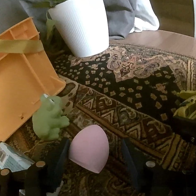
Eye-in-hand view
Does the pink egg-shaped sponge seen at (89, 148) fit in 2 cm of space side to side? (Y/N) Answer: N.
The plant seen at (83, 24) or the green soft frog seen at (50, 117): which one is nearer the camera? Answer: green soft frog
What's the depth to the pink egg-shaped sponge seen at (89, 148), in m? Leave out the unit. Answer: 0.10
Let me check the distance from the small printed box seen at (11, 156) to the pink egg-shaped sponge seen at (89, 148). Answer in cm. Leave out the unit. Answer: 8
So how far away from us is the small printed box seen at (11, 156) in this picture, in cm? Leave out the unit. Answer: 9
